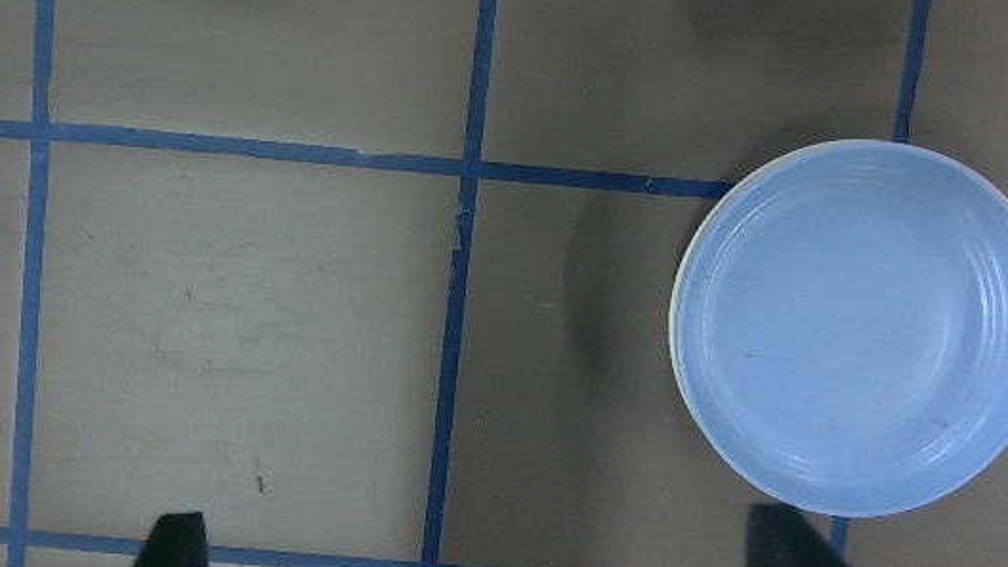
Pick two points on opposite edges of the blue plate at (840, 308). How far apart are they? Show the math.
Real size ≈ 20.3 cm
Edges: (839, 142), (839, 514)
Apparent size = 514 − 142 = 372 px
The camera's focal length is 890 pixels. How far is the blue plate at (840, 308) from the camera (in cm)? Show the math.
Depth = focal length × real size ÷ apparent size = 890 × 20.3 ÷ 372 = 48.6 cm
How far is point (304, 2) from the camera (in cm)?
49.1
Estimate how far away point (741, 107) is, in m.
0.501
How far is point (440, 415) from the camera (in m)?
0.515
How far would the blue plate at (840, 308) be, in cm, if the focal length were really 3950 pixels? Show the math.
Depth = focal length × real size ÷ apparent size = 3950 × 20.3 ÷ 372 = 215.6 cm
